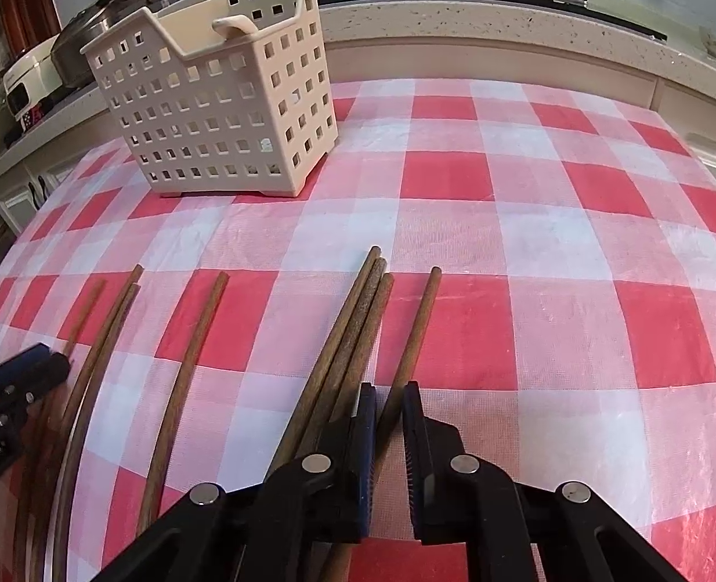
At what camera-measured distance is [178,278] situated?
0.193m

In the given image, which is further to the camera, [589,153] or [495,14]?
[495,14]

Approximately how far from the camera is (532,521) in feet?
0.197

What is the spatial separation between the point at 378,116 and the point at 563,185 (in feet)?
0.542

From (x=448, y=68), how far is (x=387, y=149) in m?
0.172

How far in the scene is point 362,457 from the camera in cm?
8.1

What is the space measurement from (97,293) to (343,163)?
0.644 feet

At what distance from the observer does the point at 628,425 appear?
104 millimetres

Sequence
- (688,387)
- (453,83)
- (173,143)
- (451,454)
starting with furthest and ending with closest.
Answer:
(453,83)
(173,143)
(688,387)
(451,454)

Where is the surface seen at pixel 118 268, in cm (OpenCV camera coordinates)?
(-17.1, -1.8, 21.4)

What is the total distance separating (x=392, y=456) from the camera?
0.117 metres

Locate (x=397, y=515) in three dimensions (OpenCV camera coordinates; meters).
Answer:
(0.012, 0.076, 0.104)

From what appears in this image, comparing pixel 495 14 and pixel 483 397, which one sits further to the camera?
pixel 495 14

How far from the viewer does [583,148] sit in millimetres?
225

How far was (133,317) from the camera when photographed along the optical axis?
180mm

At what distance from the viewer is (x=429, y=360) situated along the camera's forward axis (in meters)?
0.138

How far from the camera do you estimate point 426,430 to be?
0.093m

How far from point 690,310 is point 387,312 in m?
0.162

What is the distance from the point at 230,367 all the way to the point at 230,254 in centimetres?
7.4

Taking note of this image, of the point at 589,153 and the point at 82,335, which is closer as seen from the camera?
the point at 82,335

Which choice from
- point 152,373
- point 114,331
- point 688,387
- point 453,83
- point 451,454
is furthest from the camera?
point 453,83

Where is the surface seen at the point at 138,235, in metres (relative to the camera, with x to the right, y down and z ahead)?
(-0.166, -0.043, 0.232)

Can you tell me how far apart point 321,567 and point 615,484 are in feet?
0.363
